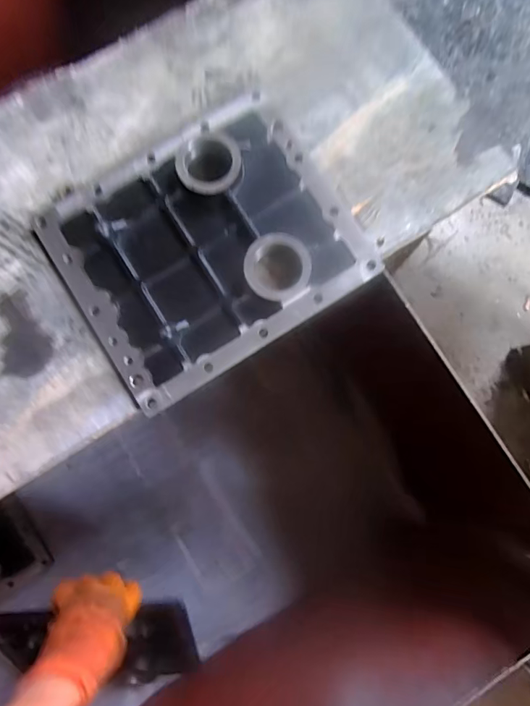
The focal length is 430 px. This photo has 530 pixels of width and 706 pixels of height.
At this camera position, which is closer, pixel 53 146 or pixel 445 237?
pixel 53 146

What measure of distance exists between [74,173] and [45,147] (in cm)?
3.9

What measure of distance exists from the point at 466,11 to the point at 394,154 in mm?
580

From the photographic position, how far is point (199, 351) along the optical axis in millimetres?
380

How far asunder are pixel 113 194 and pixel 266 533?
0.544 m

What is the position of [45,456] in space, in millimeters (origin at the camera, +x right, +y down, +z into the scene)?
(-190, 90, 374)

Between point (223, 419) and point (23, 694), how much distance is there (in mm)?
424

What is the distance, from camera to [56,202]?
40.0 cm

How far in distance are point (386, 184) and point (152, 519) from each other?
0.576m

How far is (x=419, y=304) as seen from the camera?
1124 mm

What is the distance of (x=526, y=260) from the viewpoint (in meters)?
1.170

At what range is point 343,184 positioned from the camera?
0.408m

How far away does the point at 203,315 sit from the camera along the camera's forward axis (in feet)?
1.254

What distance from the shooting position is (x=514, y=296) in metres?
1.153

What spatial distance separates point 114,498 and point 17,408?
0.339m

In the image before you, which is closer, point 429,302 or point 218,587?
point 218,587

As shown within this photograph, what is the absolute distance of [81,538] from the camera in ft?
2.131

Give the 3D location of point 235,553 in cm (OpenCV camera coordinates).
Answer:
(-4.6, 31.5, 67.8)

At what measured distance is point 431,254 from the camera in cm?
117.3

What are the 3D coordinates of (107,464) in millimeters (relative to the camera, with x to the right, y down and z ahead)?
(-247, 175, 677)

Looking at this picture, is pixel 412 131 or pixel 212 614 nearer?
pixel 412 131

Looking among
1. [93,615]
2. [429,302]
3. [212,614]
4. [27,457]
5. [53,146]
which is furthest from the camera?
[429,302]

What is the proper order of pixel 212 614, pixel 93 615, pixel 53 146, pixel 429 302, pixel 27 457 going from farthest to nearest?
pixel 429 302 > pixel 212 614 > pixel 93 615 > pixel 53 146 > pixel 27 457
